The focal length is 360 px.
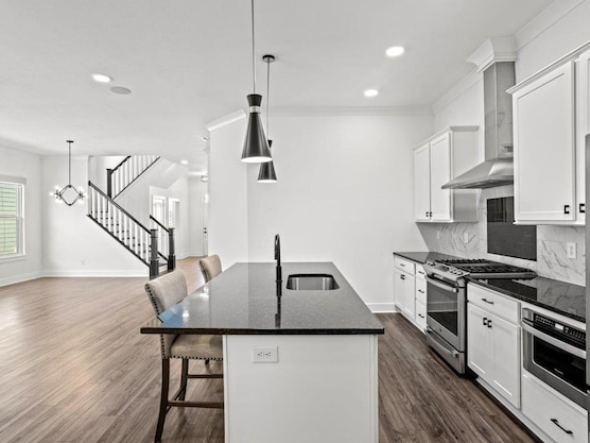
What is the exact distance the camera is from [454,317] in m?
3.08

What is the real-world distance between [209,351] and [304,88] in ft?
10.6

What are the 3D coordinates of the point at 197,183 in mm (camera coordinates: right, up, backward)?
(-3669, 1440, -13584)

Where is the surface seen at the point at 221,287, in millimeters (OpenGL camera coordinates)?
(-523, -466, -2546)

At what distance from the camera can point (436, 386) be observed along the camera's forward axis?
2925mm

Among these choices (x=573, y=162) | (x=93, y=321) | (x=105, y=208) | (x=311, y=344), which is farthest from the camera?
(x=105, y=208)

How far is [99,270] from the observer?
8554 millimetres

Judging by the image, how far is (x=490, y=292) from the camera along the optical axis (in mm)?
2566

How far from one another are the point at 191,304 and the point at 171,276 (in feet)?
1.91

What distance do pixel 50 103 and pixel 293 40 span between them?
140 inches

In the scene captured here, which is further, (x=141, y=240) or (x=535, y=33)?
(x=141, y=240)

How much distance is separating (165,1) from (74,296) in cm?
564

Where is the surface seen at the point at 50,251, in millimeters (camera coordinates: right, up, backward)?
(-5798, -705, -8501)

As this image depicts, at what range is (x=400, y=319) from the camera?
478 cm

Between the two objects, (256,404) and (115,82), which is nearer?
(256,404)

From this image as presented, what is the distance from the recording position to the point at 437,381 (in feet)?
9.85

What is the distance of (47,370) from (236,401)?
266 cm

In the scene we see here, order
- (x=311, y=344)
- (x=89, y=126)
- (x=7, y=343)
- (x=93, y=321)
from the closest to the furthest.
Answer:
(x=311, y=344) < (x=7, y=343) < (x=93, y=321) < (x=89, y=126)

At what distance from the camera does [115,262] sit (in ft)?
28.1

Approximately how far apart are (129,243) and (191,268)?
1932 mm

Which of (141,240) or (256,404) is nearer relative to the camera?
(256,404)

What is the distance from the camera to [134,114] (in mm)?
5244

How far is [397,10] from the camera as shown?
271 cm
